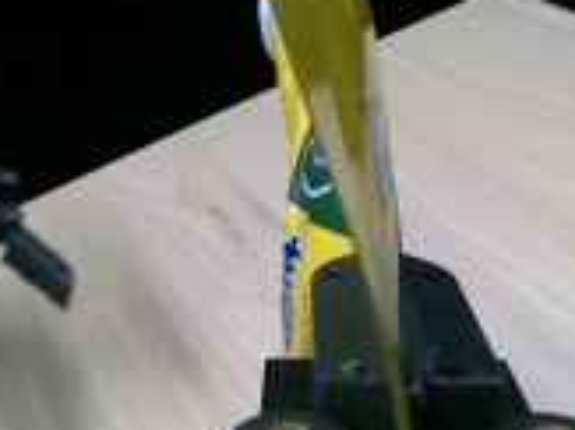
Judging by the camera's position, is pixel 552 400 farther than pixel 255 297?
No

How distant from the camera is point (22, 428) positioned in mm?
399

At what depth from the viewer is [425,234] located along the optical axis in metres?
0.450

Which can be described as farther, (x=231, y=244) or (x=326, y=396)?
(x=231, y=244)

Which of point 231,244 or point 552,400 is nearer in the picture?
point 552,400

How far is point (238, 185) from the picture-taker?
1.734ft

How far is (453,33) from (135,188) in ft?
0.941

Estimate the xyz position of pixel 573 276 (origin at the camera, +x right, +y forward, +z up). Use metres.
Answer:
(0.150, 0.399, -0.033)

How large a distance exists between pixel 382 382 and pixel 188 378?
1.113 feet

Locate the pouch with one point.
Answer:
(329,100)

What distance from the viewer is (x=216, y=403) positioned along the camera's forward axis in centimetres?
38.5

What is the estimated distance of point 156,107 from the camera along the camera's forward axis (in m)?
1.111

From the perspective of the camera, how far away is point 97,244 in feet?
1.677

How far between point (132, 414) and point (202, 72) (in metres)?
0.783

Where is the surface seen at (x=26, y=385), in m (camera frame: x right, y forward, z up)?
(-0.145, 0.423, -0.095)

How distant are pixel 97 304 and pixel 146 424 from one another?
4.15 inches

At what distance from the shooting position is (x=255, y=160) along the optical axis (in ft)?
1.793

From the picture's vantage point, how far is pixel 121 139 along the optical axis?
111.6cm
